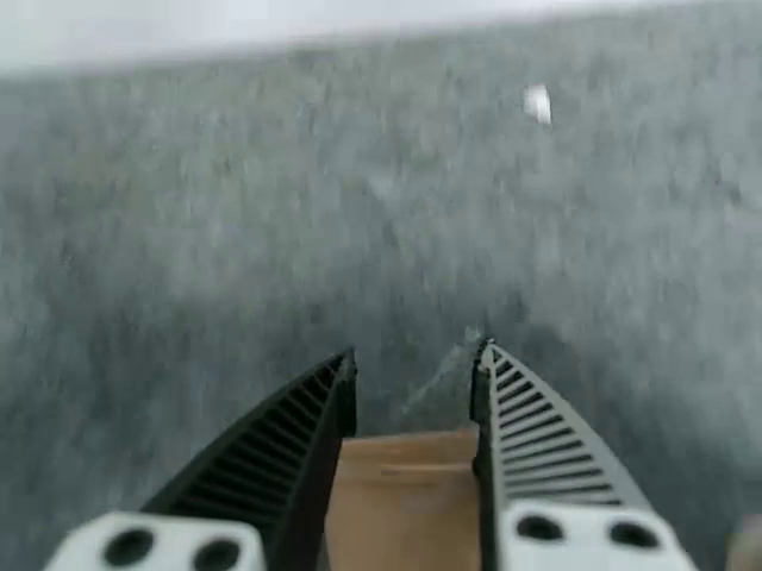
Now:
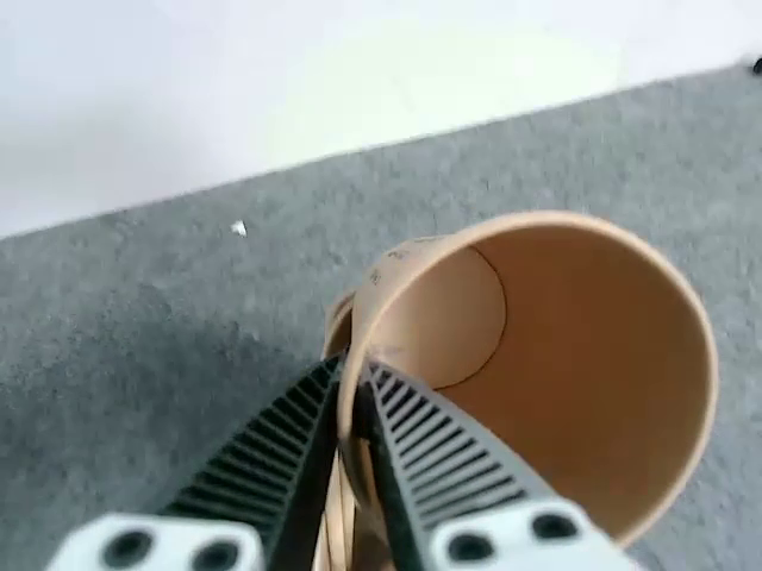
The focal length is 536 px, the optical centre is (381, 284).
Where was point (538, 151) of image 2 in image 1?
out of view
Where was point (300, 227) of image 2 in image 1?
[661, 119]
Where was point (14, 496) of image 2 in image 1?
hidden
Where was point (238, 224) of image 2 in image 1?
[538, 93]
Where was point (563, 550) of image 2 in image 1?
on the gripper
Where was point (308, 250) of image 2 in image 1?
[676, 169]
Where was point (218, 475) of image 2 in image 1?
on the gripper
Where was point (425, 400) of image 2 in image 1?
on the gripper
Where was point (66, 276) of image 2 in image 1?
[223, 143]
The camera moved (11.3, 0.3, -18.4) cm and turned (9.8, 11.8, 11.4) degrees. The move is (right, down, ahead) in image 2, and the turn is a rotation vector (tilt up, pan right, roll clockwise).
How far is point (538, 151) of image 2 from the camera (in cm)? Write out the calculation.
Same point in image 1: out of view, so can't triangulate
Depth ≈ 46.0 cm
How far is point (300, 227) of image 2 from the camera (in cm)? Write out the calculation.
Same point in image 1: (661, 119)
Lens distortion: small
With the camera's turn undone = (661, 119) rotated by (-9.8, -11.8, -11.4) degrees = (500, 188)
Parallax in x = 500 − 300 = 200 px
Pixels from centre = 500 − 381 = 119 px
Depth = (focal length × move right − pixels from centre × move ahead) ÷ parallax = (536 × 11.3 − 119 × (-18.4)) ÷ 200 = (6056.8 − (-2189.6)) ÷ 200 = 8246.4 ÷ 200 = 41.2 cm
